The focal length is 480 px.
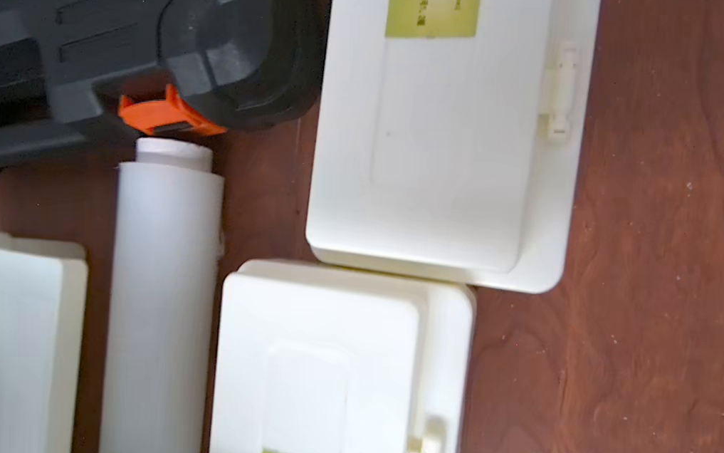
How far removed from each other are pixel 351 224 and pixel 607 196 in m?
0.132

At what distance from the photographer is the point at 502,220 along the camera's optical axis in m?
0.157

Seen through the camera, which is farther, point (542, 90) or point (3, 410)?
point (3, 410)

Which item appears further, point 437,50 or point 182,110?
point 182,110

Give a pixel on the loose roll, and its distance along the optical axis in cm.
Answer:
(157,388), 23.9 cm

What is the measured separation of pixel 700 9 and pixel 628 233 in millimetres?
96

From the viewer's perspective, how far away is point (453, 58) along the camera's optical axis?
0.168 meters

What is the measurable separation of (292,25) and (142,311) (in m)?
0.150

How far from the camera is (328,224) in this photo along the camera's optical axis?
17.4cm

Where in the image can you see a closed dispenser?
(319, 388)

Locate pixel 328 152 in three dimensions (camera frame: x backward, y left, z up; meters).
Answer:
(-0.176, 0.012, 0.024)

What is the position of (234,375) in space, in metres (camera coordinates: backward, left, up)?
(-0.182, 0.050, -0.055)

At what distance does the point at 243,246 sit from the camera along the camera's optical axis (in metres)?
0.276

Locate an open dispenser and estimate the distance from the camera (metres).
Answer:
[30, 374], 0.213 metres

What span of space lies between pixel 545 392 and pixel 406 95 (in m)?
0.149

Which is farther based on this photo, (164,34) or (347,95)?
(164,34)

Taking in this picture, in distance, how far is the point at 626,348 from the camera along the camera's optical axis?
0.220 m

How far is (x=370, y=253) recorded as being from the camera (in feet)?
0.558

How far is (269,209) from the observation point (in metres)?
0.274

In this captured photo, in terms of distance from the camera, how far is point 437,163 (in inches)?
6.52
